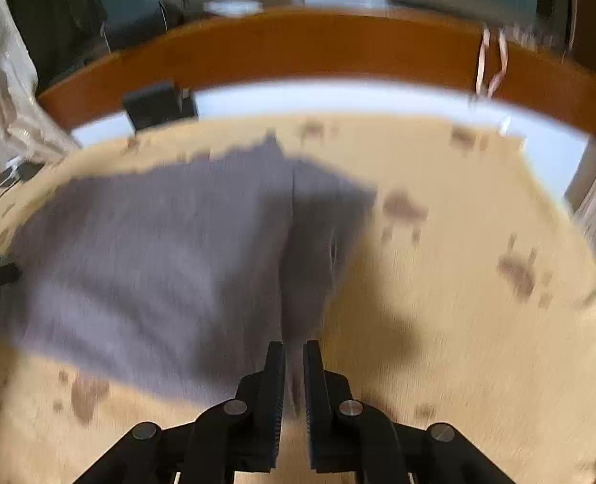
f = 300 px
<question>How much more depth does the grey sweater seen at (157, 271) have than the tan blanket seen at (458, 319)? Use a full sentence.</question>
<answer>The depth offset of the grey sweater seen at (157, 271) relative to the tan blanket seen at (458, 319) is 29 millimeters.</answer>
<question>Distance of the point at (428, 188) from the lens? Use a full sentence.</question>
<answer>The range from the camera to the point at (428, 188) is 269 millimeters.</answer>
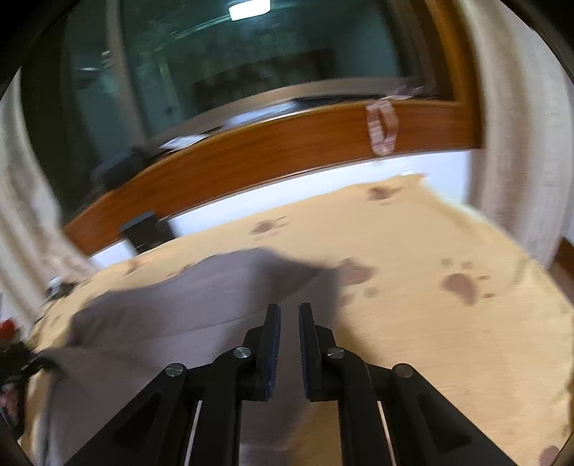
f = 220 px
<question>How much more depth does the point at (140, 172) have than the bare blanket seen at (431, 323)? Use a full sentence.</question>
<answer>The depth offset of the point at (140, 172) relative to the bare blanket seen at (431, 323) is 188 millimeters.</answer>
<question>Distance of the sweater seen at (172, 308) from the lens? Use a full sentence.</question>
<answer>The range from the camera to the sweater seen at (172, 308) is 239 millimeters.</answer>
